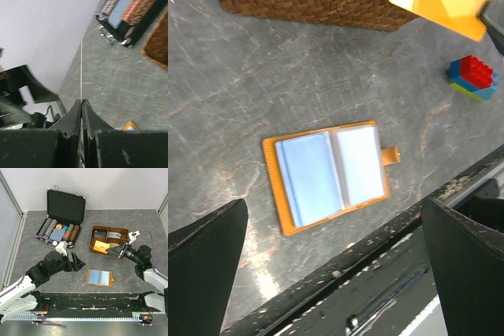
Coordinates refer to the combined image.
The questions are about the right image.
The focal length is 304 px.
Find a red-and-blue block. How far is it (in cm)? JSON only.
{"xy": [472, 76], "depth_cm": 48.0}
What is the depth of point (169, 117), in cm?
26.4
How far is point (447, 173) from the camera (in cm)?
49.8
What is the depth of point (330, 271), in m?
0.358
